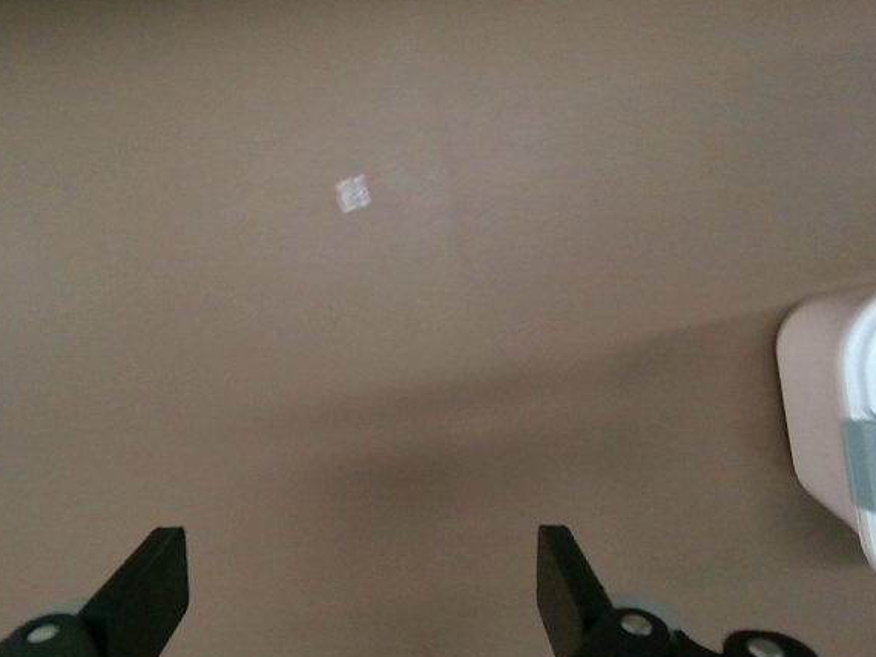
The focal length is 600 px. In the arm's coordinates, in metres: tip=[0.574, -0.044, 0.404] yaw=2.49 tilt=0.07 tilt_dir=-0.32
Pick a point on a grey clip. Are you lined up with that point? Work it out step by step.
Grey clip: at (864, 438)
Spot straight below the gripper: (419, 333)
Error right in the picture ~ 0.313 m
Error up in the picture ~ -0.056 m
Picture right, in the arm's axes = (cos(yaw), sin(yaw)) = (cos(2.49), sin(2.49)) = (-0.795, 0.606)
Picture up, in the arm's axes = (-sin(yaw), cos(yaw)) = (-0.606, -0.795)
Move = error right * picture right + error up * picture up = 0.313 * (-0.795, 0.606) + (-0.056) * (-0.606, -0.795) = (-0.215, 0.234) m
New position = tip + move = (0.574, -0.044) + (-0.215, 0.234) = (0.359, 0.190) m
Length of the move = sqrt((-0.215)**2 + 0.234**2) = 0.318 m
Lined up (within 0.02 m)? 0.318 >= 0.02, so no
